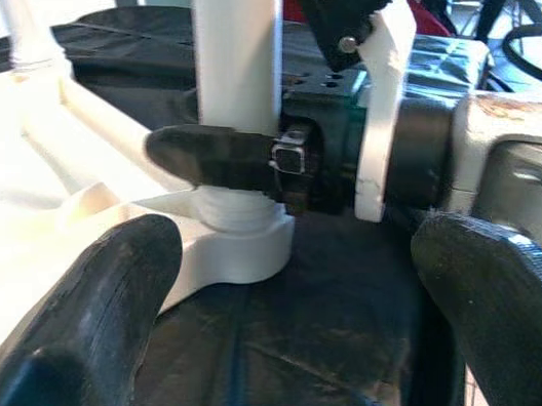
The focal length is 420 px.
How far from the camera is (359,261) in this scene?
23.9 cm

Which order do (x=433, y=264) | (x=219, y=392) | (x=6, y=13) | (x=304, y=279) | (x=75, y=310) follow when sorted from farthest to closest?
(x=6, y=13)
(x=304, y=279)
(x=219, y=392)
(x=433, y=264)
(x=75, y=310)

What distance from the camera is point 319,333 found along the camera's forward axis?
203 mm

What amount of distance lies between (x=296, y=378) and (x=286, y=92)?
0.125 metres

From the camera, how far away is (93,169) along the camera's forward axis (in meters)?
0.274

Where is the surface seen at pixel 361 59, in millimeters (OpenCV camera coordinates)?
(34, -54, 155)

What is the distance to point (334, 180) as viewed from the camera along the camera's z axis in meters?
0.177

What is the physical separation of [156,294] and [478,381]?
6.6 cm

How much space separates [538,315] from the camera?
6.4cm

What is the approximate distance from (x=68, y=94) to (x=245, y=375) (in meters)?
0.299

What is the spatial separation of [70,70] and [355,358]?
363 millimetres

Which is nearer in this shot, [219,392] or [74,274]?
[74,274]

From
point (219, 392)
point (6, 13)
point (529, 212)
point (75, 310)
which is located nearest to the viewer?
point (75, 310)

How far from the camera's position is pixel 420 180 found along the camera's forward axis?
16.2 centimetres

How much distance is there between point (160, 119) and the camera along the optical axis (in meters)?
0.356

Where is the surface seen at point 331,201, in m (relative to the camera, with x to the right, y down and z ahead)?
(0.027, 0.000, 0.185)

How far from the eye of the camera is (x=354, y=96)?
0.165m

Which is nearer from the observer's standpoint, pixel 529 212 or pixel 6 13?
pixel 529 212

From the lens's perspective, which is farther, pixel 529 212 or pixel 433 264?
pixel 529 212

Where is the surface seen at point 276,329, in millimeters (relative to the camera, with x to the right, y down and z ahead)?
(3, 62, 204)

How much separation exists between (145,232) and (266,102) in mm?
102

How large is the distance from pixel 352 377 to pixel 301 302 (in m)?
0.045

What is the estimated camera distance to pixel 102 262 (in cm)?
7.2
